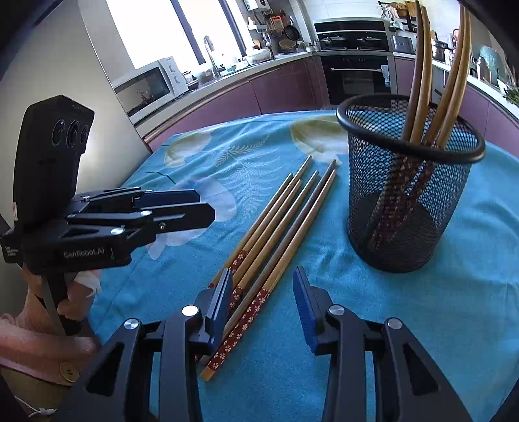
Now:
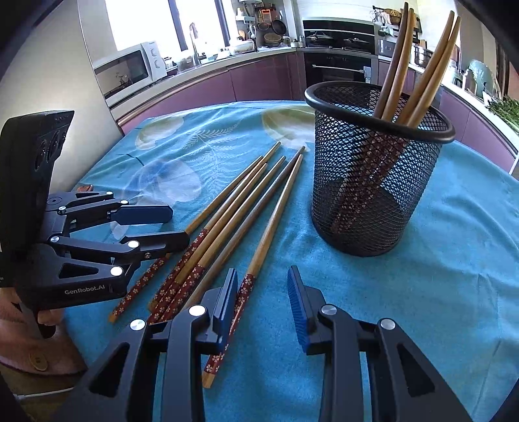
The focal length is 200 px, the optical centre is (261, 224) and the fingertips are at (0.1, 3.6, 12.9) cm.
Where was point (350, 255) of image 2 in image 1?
[386, 272]
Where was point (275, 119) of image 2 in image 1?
[303, 131]
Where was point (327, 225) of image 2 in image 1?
[364, 243]
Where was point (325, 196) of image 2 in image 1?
[359, 216]
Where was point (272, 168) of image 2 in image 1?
[306, 185]
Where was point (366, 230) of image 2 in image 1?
[400, 248]
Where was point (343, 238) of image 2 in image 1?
[379, 256]
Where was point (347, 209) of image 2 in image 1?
[382, 227]
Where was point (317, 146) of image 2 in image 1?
[352, 167]
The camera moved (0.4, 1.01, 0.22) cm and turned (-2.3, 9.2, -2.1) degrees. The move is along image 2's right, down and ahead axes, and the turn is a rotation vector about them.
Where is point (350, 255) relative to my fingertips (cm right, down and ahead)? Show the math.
Match in image 1: (386, 272)
Lens distortion: too large to triangulate
Depth ≈ 13.2 cm
Right of the camera ≈ 6.4 cm
Down from the camera ≈ 2.2 cm
Offset = (right, down, depth) − fingertips = (6.4, 2.2, 13.2) − (0.1, 3.6, 12.9) = (6.3, -1.4, 0.3) cm
Is that point where the fingertips would close? no
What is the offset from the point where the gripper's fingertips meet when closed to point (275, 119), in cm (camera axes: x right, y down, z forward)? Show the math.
Match in image 1: (303, 131)
Lens distortion: too large to triangulate
Depth ≈ 27.2 cm
Right of the camera ≈ 2.2 cm
Down from the camera ≈ -16.0 cm
Offset = (right, down, depth) − fingertips = (2.2, -16.0, 27.2) − (0.1, 3.6, 12.9) = (2.1, -19.6, 14.3) cm
Is that point where the fingertips would close? no
